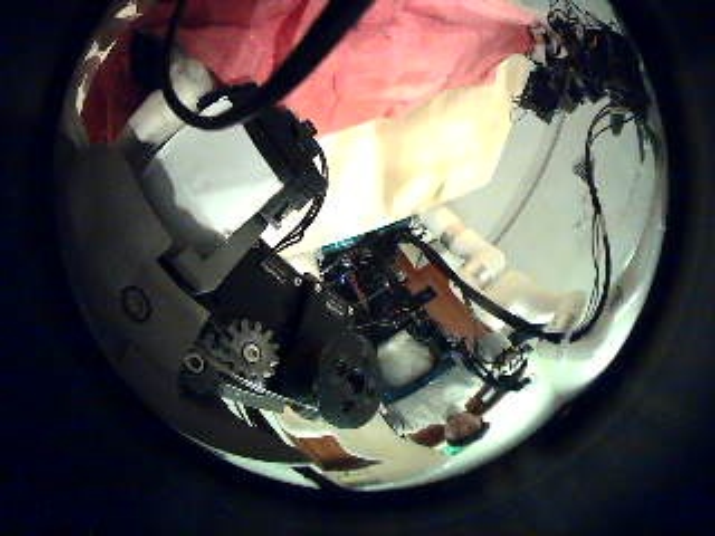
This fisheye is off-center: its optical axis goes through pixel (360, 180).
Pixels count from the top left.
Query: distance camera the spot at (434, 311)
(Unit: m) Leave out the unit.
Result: 1.238
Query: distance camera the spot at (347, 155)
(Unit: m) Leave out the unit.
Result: 0.283
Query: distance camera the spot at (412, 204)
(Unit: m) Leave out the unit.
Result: 0.449
